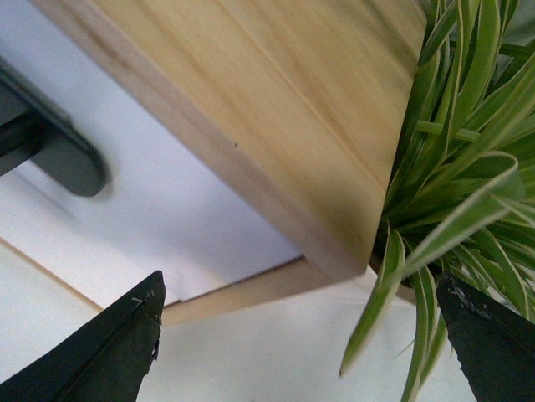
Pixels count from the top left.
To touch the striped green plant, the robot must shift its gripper 2.2 in right, 0.6 in up and 0.7 in forward.
